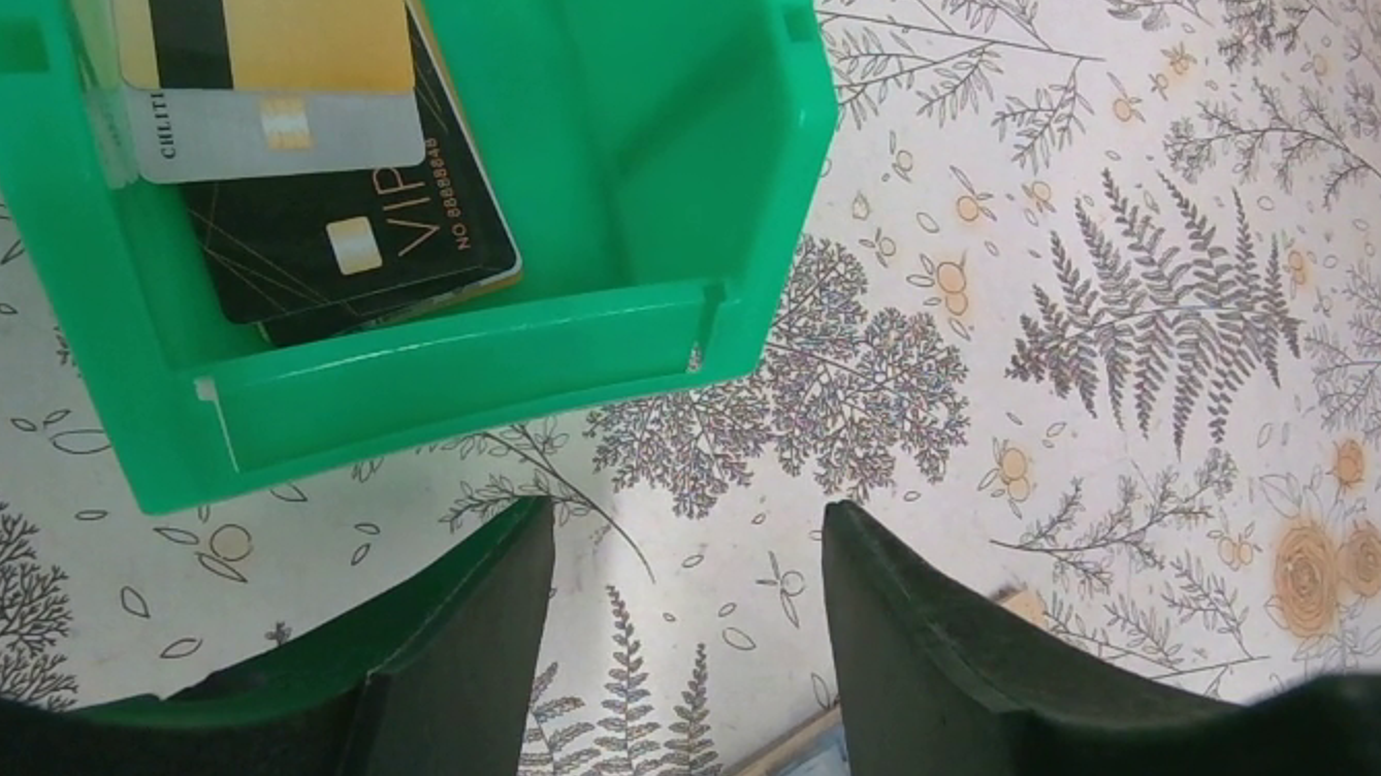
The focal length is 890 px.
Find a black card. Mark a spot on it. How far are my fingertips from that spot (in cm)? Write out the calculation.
Where the fingertips would meet: pixel (689, 518), depth ≈ 14.9 cm
Black card: pixel (323, 240), depth ≈ 17.9 cm
Forward = object depth - fingertip depth = 17.9 - 14.9 = 3.0 cm
Right of the fingertips ≈ -7.5 cm
Down from the fingertips ≈ -5.2 cm
Total distance = √(forward² + right² + down²) = √(3.0² + (-7.5)² + (-5.2)²) = 9.6 cm
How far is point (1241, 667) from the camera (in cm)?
30.9
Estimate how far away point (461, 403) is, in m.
0.165
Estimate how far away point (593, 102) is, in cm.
21.4
